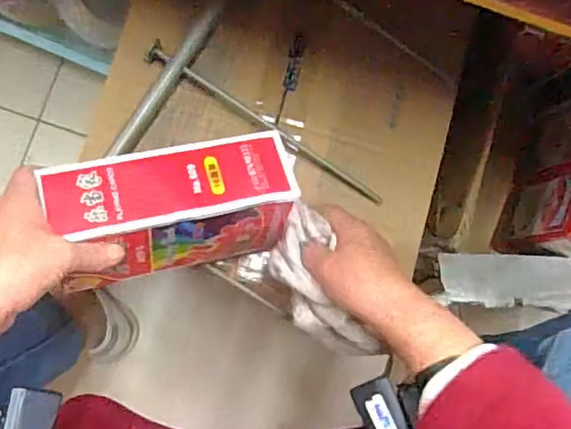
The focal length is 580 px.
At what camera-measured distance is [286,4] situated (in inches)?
22.14

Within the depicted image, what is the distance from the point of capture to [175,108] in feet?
1.754

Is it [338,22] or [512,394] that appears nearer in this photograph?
[512,394]

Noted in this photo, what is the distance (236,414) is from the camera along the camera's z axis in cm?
74.8

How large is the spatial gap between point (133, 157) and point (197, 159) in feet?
0.157

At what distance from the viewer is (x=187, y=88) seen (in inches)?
21.23

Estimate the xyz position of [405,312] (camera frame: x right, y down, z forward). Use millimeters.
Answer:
(81, 66, 390)

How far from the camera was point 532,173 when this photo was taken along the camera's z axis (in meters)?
0.745

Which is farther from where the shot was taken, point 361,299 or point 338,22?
point 338,22

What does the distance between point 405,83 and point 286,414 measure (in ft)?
1.447

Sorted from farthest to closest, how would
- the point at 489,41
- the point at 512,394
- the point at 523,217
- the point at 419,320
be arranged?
the point at 523,217 > the point at 489,41 > the point at 419,320 > the point at 512,394

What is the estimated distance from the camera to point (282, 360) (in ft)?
2.492

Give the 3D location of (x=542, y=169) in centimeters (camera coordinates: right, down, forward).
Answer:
(32.6, -5.7, 73.1)

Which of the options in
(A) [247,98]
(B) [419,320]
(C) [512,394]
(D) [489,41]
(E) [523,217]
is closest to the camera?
(C) [512,394]

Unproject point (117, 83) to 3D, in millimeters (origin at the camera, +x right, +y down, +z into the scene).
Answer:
(-156, -121, 535)

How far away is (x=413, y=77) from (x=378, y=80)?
3.5 centimetres

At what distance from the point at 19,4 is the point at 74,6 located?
2.78 inches

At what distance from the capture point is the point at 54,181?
0.410 metres

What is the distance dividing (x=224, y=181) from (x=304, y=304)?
0.119 meters

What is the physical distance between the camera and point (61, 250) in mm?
367

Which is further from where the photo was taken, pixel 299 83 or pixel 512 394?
pixel 299 83

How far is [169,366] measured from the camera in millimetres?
750

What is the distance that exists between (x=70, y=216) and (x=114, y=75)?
19.1cm
